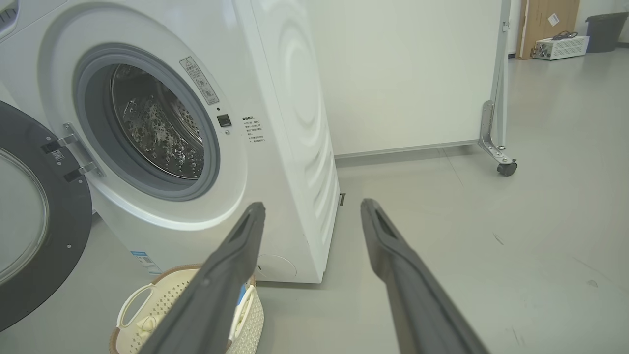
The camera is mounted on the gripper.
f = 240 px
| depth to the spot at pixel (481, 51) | 81.5 centimetres |
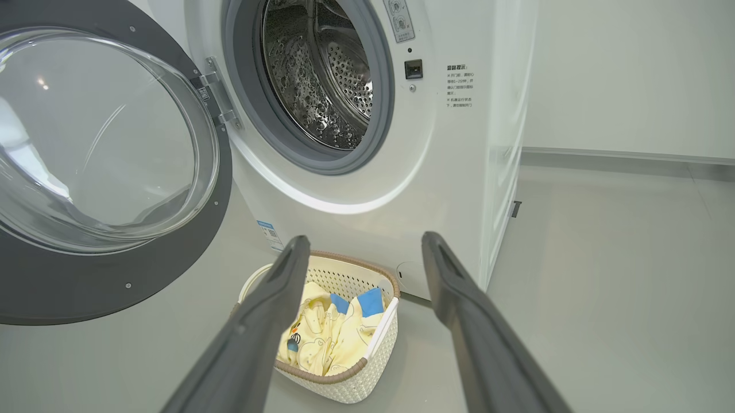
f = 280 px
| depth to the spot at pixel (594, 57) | 70.2 centimetres |
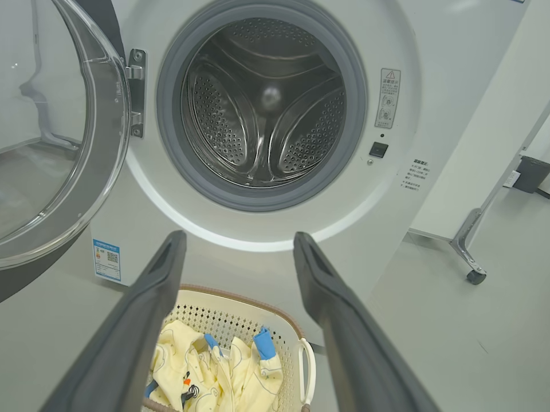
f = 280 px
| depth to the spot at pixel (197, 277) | 57.1 centimetres |
